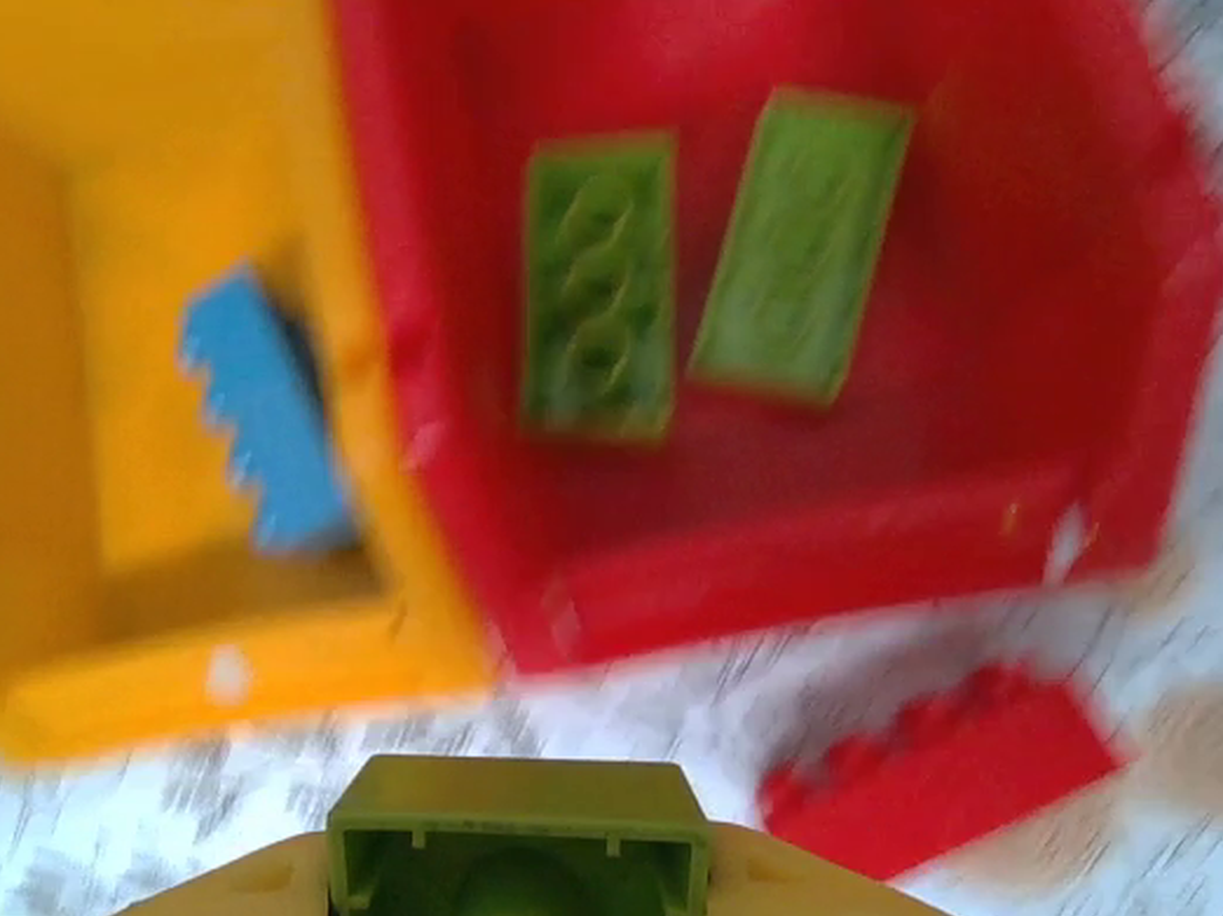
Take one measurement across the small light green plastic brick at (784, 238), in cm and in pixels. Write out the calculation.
True span ≈ 3.2 cm
Opposite edges: (732, 224), (874, 262)
Span in the image = sqrt((874 - 732)^2 + (262 - 224)^2) = 147 px
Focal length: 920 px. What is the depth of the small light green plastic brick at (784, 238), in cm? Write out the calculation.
Distance = focal length * true span / span in the image = 920 * 3.2 / 147 = 20.0 cm
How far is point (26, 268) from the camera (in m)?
0.242
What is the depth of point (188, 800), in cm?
23.0
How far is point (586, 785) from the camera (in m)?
0.077
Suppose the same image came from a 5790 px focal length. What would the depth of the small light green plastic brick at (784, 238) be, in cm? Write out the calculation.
Distance = focal length * true span / span in the image = 5790 * 3.2 / 147 = 126.0 cm
